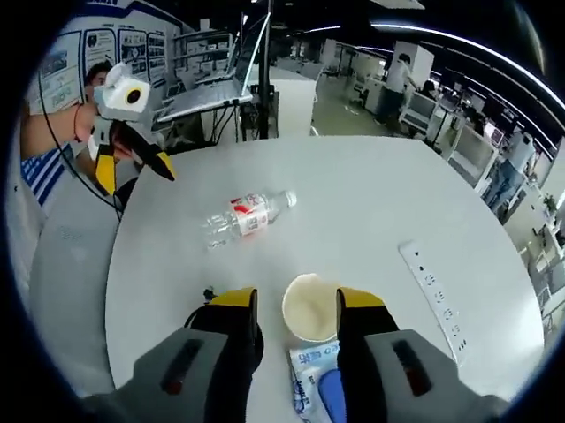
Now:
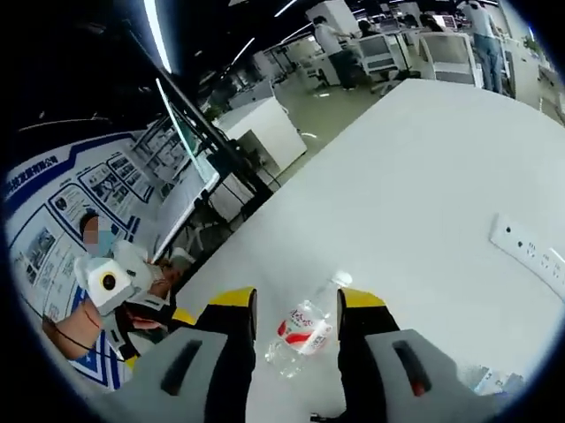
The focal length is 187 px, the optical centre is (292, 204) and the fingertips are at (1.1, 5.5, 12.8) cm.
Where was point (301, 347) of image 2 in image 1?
[241, 218]
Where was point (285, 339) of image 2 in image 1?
[233, 207]
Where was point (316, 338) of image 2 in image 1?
[254, 219]
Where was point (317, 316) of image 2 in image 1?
[264, 206]
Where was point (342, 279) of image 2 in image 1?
[291, 197]
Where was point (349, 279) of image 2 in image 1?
[295, 201]
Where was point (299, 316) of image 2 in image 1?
[252, 198]
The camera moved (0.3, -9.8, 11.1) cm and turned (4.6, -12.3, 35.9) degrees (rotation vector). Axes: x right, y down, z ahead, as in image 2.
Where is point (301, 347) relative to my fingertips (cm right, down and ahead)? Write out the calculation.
In image 1: (241, 218)
Lens distortion: too large to triangulate
Depth by eye ≈ 16.7 cm
Right of the camera ≈ 1.0 cm
Down from the camera ≈ 16.3 cm
Offset = (right, down, depth) − fingertips = (1.0, 16.3, 16.7) − (1.1, 5.5, 12.8) = (-0.1, 10.8, 3.9) cm
If I closed now, would that point be between the fingertips? no
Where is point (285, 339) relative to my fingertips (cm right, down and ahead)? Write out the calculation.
In image 1: (233, 207)
Lens distortion: too large to triangulate
Depth by eye ≈ 17.8 cm
Right of the camera ≈ -0.9 cm
Down from the camera ≈ 15.9 cm
Offset = (right, down, depth) − fingertips = (-0.9, 15.9, 17.8) − (1.1, 5.5, 12.8) = (-2.0, 10.4, 5.0) cm
If I closed now, would that point be between the fingertips? no
